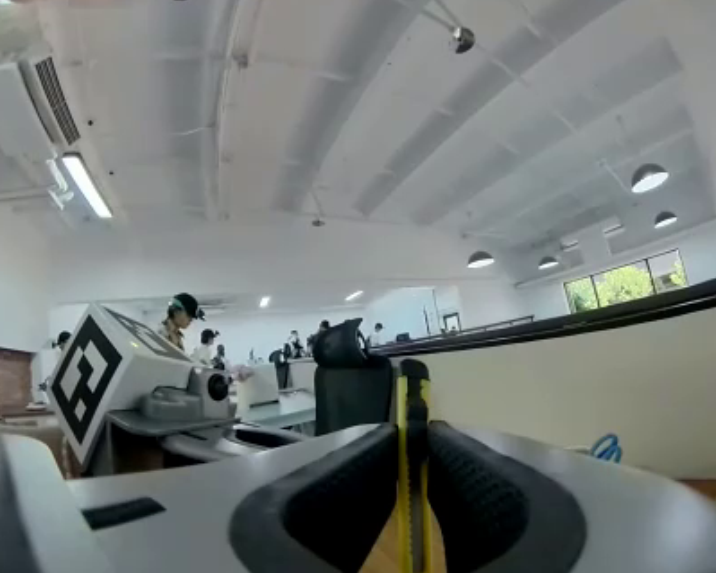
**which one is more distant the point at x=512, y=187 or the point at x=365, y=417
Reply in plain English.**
Probably the point at x=512, y=187.

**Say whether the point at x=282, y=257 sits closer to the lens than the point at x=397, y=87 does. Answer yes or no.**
No.

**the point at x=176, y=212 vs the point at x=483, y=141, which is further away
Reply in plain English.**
The point at x=176, y=212 sits farther back.

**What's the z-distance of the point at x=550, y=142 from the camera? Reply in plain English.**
About 3.08 m from the camera.

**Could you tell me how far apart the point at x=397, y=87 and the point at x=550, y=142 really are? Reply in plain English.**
About 2.44 m apart.

